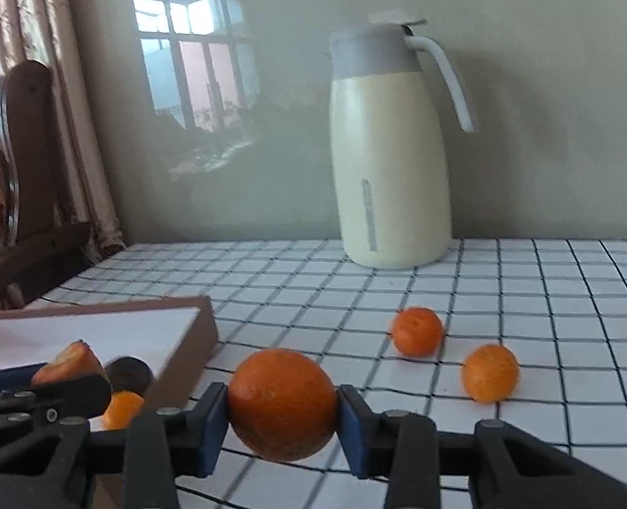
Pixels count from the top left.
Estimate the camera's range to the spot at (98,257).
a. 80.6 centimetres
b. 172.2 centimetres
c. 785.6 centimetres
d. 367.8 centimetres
a. 80.6 centimetres
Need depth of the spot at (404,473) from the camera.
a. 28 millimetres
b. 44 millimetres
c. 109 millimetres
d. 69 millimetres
d. 69 millimetres
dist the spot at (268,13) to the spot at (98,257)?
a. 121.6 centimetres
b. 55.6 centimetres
b. 55.6 centimetres
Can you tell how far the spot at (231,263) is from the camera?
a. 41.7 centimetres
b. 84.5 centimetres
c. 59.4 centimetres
c. 59.4 centimetres
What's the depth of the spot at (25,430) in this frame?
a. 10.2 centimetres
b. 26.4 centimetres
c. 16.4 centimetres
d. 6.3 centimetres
a. 10.2 centimetres
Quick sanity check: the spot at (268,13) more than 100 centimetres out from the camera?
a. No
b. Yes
a. No
